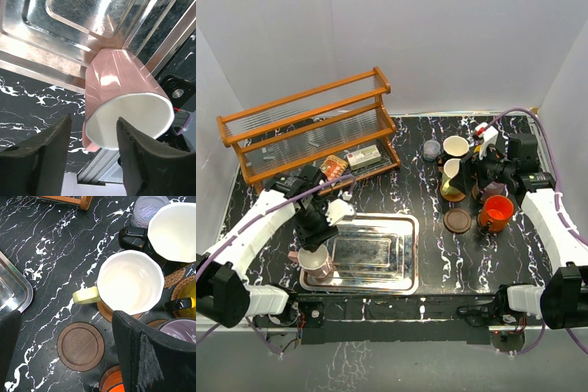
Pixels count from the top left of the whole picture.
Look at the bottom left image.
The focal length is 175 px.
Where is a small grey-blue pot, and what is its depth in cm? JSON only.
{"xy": [148, 208], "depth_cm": 31.0}
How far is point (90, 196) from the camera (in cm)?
36.5
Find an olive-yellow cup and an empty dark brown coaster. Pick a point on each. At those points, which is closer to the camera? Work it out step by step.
Olive-yellow cup: pixel (131, 283), depth ≈ 22.6 cm
Empty dark brown coaster: pixel (80, 346), depth ≈ 32.4 cm
Comparison: 22.6 < 32.4
Answer: olive-yellow cup
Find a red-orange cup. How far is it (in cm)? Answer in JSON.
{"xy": [113, 390], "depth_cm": 22.6}
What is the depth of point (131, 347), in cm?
10.2
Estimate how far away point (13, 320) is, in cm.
12.7
